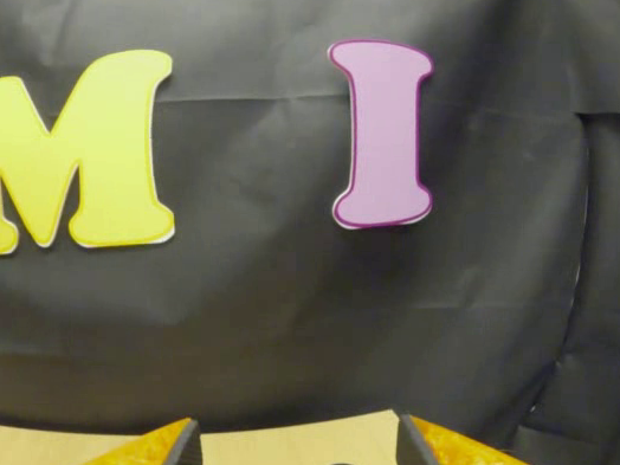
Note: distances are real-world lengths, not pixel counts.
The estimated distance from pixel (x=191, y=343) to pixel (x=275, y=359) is 13.2 cm.
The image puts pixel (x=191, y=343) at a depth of 50.1 cm.
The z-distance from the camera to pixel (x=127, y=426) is 50.5 cm.
